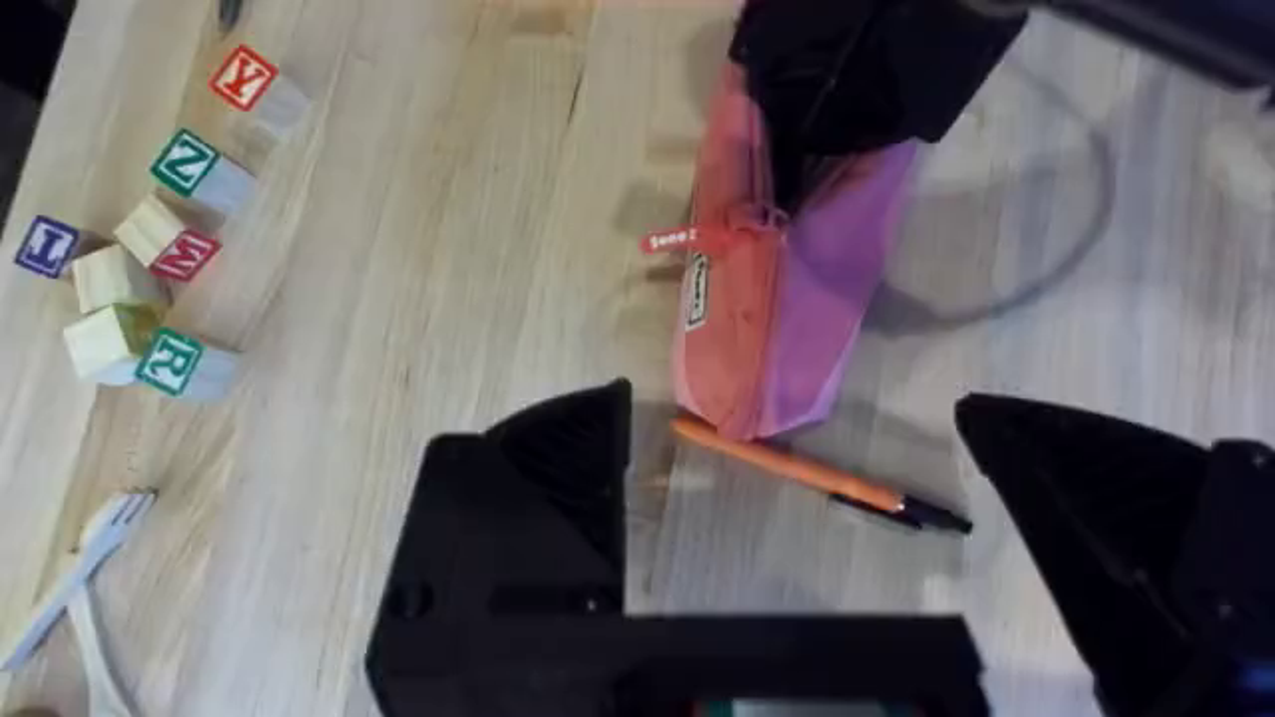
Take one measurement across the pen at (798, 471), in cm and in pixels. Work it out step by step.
Actual span ≈ 14.5 cm
Edges: (672, 427), (969, 532)
Span in the image = √((969 - 672)² + (532 - 427)²) = 315 px
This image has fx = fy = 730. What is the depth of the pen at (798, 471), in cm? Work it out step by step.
Distance from the camera = focal length × actual span / span in the image = 730 × 14.5 / 315 = 33.6 cm
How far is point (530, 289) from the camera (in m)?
0.38
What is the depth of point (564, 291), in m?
0.38
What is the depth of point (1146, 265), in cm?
35.2
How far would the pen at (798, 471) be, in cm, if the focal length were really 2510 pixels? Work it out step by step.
Distance from the camera = focal length × actual span / span in the image = 2510 × 14.5 / 315 = 115.5 cm
